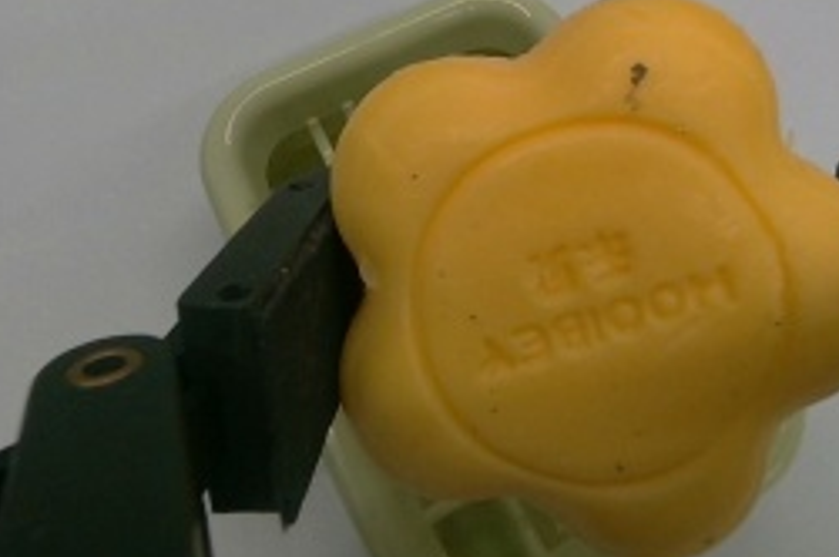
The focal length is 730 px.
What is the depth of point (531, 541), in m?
0.127
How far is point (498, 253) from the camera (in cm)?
6.9
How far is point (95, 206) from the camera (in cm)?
17.4
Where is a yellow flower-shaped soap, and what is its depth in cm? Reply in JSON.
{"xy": [632, 273], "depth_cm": 6.8}
